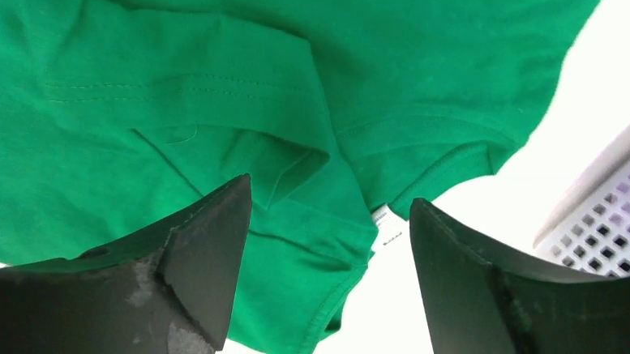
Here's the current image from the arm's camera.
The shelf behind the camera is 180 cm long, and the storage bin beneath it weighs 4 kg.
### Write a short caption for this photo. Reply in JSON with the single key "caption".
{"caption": "Rumpled green fabric seen between two dark gripper fingers"}

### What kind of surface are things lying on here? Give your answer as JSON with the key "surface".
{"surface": "a plain white surface"}

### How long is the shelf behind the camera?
The shelf behind the camera is 180 cm long.

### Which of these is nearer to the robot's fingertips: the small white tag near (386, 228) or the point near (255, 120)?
The point near (255, 120)

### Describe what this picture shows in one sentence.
A crumpled green cloth item with stitched seams lies on a white surface, with two black gripper fingers in the foreground and part of a white object with rows of holes at the right edge.

